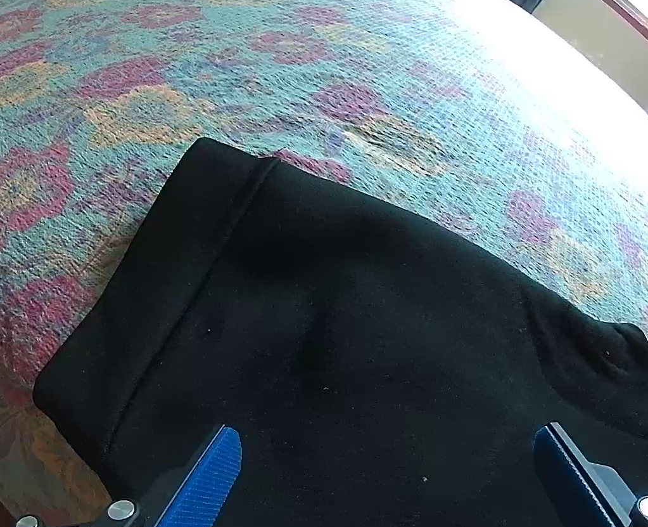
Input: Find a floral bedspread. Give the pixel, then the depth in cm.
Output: x=258, y=54, 29.8 centimeters
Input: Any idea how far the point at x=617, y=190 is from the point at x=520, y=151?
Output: 21.4 centimeters
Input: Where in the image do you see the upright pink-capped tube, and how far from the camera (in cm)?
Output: not in the image
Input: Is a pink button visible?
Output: no
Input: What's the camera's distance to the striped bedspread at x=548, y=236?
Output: striped bedspread not found
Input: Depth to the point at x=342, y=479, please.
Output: 12.8 centimeters
